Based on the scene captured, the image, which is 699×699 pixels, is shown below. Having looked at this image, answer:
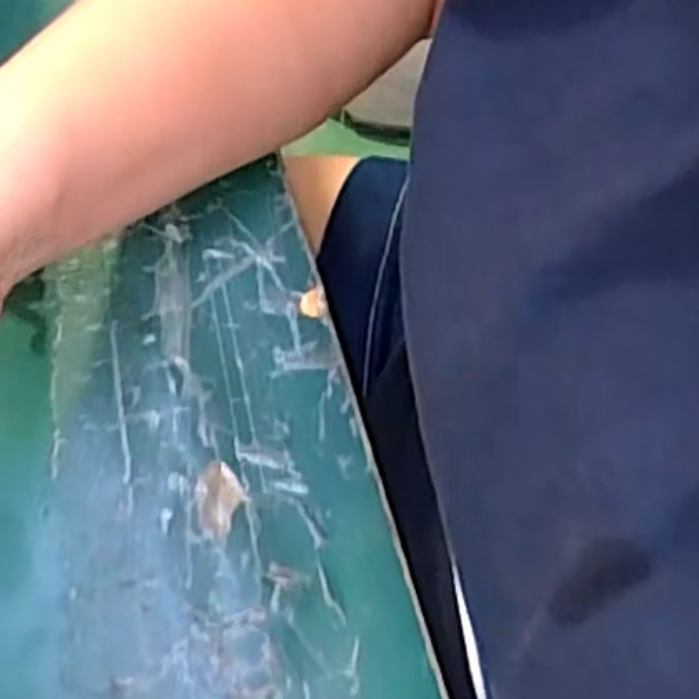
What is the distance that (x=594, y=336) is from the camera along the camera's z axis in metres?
0.200

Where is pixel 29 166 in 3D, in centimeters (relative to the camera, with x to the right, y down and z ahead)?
(-7.9, -4.5, 21.8)

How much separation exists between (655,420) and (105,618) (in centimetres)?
16.5

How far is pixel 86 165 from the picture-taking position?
0.231 meters

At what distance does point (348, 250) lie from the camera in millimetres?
460

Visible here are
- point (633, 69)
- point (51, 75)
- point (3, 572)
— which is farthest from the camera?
point (3, 572)

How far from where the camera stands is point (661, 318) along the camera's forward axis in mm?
192

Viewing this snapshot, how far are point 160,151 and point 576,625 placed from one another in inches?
6.05

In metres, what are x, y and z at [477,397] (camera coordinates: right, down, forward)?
(0.028, 0.010, 0.224)

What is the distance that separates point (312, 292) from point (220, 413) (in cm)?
5.1

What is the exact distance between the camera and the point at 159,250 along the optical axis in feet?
1.009

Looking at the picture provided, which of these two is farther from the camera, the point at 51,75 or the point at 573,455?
the point at 51,75

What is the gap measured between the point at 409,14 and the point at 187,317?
0.126m

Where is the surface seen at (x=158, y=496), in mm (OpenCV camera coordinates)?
(-58, 44, 286)

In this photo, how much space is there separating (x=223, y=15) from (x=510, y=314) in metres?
0.122

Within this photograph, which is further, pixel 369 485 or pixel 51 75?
pixel 369 485

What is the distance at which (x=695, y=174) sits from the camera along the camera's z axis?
0.589 feet

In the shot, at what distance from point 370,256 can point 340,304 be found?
0.094 ft

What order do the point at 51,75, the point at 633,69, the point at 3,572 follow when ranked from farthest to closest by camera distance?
the point at 3,572 > the point at 51,75 > the point at 633,69

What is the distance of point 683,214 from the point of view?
0.184 m

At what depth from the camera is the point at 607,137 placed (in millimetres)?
193

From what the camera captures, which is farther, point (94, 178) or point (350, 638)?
point (350, 638)

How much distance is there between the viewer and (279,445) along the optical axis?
29.5 cm
